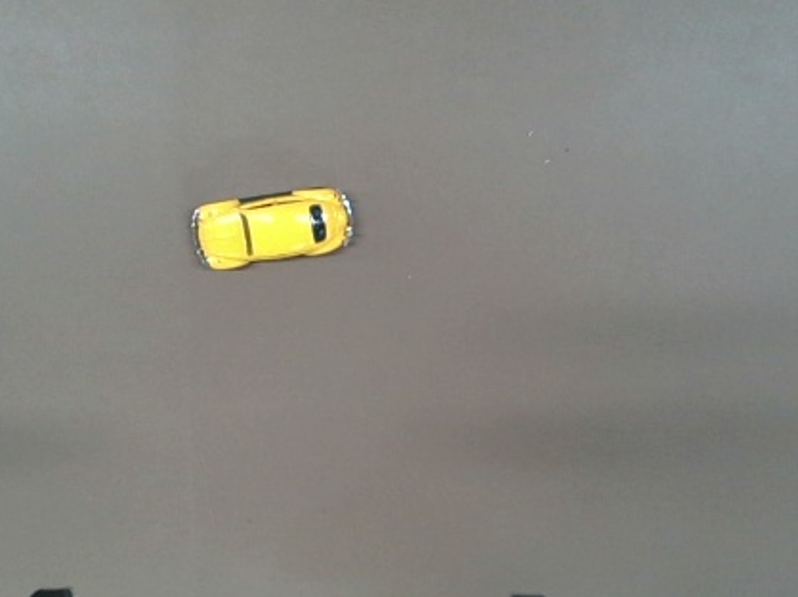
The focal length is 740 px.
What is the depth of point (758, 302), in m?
0.556
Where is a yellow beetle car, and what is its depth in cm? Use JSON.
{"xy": [300, 224], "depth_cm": 50.6}
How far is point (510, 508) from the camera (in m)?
0.596
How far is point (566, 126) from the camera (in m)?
0.524
